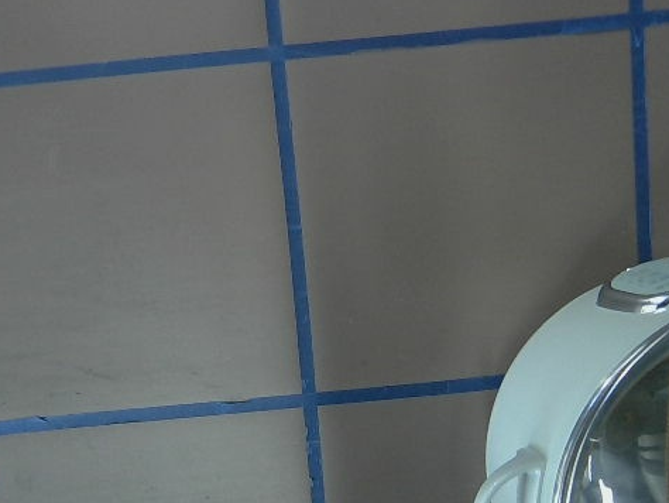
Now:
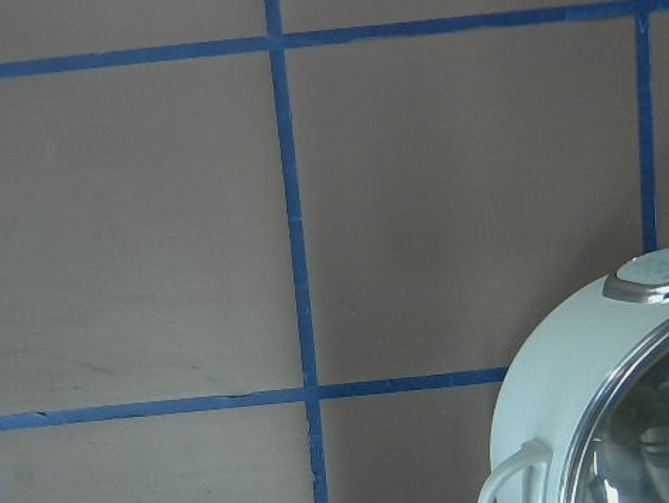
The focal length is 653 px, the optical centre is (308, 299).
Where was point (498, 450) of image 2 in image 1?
[494, 456]
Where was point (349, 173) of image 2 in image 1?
[348, 182]
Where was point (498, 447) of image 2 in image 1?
[494, 453]
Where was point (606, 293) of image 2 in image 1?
[600, 302]
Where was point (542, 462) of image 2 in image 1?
[536, 469]
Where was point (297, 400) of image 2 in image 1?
[295, 406]
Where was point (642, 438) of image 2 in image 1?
[638, 441]
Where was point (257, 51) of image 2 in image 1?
[258, 62]
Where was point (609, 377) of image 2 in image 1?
[602, 386]
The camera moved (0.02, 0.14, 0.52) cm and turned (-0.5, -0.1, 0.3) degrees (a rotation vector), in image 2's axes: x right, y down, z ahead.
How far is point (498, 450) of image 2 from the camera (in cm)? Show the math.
In image 1: (494, 456)
Lens distortion: small
Without the rotation = (494, 456) rotated by (0.5, 0.1, -0.3) degrees = (496, 449)
Shift in x = 496 - 498 = -2 px, too small to triangulate
Estimated depth ≈ 41.0 cm
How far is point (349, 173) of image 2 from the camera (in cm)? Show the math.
In image 1: (348, 182)
Lens distortion: small
Without the rotation = (348, 182) rotated by (0.5, 0.1, -0.3) degrees = (349, 176)
Shift in y = 176 - 173 = 3 px, too small to triangulate
Estimated depth ≈ 44.2 cm
